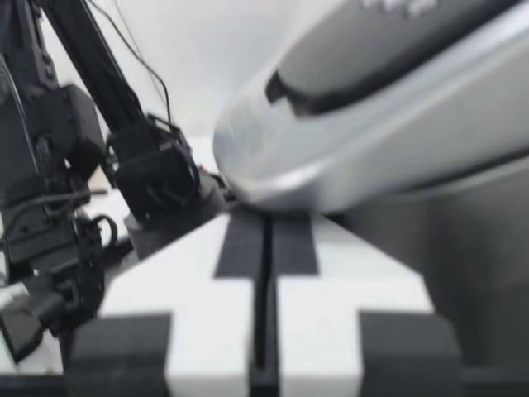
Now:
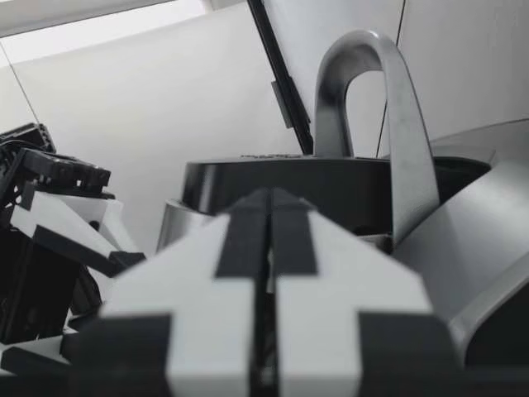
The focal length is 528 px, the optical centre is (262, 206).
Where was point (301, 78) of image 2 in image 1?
out of view
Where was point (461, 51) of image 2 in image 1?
out of view
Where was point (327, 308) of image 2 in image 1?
moved
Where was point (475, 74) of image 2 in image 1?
out of view
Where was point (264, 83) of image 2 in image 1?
out of view
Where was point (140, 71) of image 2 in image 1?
out of view
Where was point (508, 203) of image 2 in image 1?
out of view
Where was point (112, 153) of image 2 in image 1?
out of view
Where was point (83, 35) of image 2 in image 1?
out of view
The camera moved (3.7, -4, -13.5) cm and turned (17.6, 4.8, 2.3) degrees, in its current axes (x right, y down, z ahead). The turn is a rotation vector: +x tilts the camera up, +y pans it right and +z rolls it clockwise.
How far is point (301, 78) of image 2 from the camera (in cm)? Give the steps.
In image 1: out of view, so can't triangulate
Depth by eye ~ 82.1 cm
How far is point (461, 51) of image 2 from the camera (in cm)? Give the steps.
In image 1: out of view, so can't triangulate
Depth by eye ~ 51.2 cm
